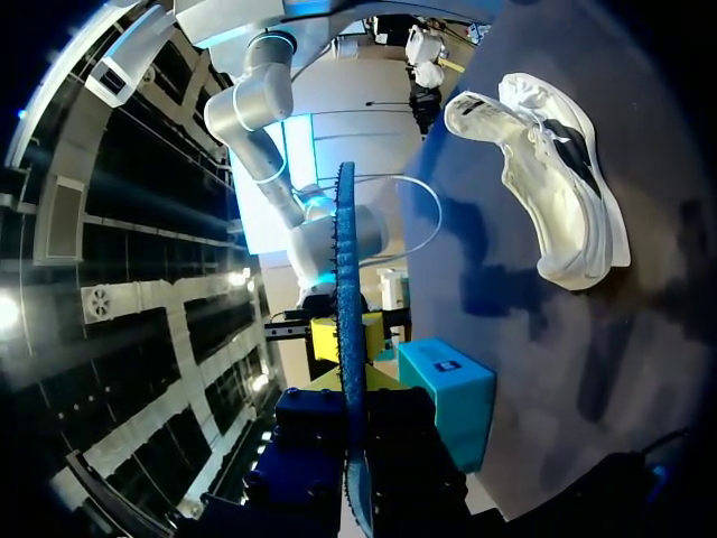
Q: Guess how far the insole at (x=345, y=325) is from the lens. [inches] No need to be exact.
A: 3 inches
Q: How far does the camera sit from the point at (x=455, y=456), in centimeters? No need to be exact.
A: 38 centimeters
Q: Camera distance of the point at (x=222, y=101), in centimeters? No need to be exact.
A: 32 centimeters
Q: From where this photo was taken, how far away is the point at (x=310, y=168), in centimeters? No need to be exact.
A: 157 centimeters
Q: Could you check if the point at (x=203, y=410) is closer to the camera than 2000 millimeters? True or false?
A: false
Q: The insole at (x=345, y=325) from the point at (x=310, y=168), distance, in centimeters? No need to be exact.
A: 171 centimeters
